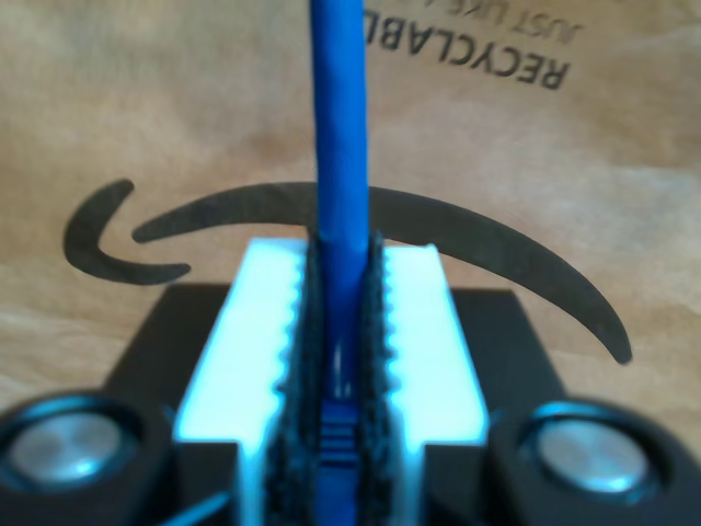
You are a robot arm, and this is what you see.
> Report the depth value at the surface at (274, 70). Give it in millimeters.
256 millimetres.
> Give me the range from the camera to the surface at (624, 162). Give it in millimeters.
280 millimetres.
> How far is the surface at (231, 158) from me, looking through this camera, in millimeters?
270 millimetres.
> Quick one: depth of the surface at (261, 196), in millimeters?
279 millimetres.
